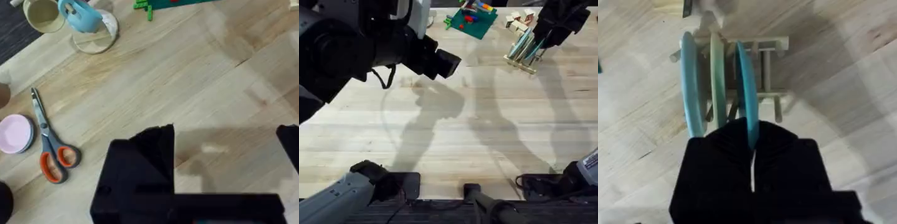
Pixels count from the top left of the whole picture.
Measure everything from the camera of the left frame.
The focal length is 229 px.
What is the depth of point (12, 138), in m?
0.466
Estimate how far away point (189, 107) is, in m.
0.423
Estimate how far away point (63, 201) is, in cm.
43.4
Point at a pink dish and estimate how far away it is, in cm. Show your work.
Location: (13, 133)
Opposite edges: (15, 114), (15, 153)
Span in the image = 153 - 114 = 39 px
Real span: about 7.9 cm
Distance from the camera = focal length * real span / span in the image = 229 * 7.9 / 39 = 46.4 cm
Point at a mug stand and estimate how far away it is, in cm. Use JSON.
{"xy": [95, 42], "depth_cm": 47.6}
